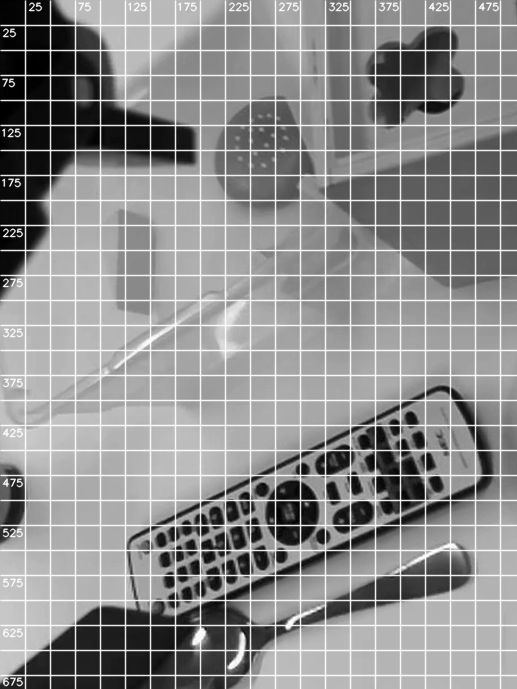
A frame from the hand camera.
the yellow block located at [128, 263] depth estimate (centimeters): 52.9
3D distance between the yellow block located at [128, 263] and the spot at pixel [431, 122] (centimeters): 27.8
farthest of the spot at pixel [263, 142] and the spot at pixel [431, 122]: spot at pixel [263, 142]
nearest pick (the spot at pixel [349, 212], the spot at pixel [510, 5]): spot at pixel [510, 5]
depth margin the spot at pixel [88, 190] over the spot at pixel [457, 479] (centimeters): 20.3
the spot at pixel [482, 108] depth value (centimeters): 28.3
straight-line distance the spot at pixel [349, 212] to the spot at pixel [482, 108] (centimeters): 7.3
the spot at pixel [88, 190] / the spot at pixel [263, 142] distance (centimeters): 16.1
